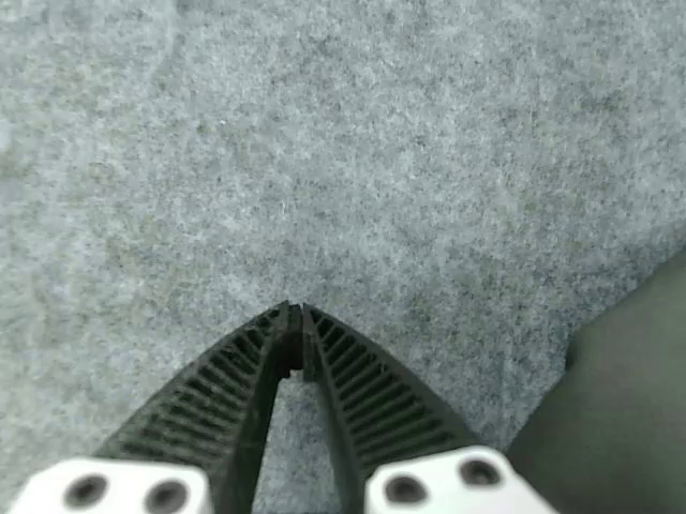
Operator: Please report the distance between the lens and the spot at (x=33, y=388).
Robot: Approximately 13.0 cm
Operator: Estimate, in the real 3D scene, the distance from the spot at (x=221, y=209) to the spot at (x=525, y=147).
Robot: Approximately 9.0 cm
Operator: In this picture, how far from the camera is the spot at (x=68, y=45)?
Robot: Approximately 13.6 cm
Operator: Camera distance of the spot at (x=295, y=299)?
Robot: Approximately 13.7 cm
Operator: How far into the scene is the spot at (x=437, y=288), counting from the camera?
Robot: Approximately 14.0 cm
Operator: Camera-to-spot at (x=525, y=147) range?
Robot: Approximately 14.4 cm
Operator: Check whether the distance from the camera to the spot at (x=301, y=381) is below 11 cm.
Robot: No
Operator: What is the Euclidean distance between the spot at (x=437, y=288) and the spot at (x=68, y=45)?
Robot: Approximately 12.4 cm
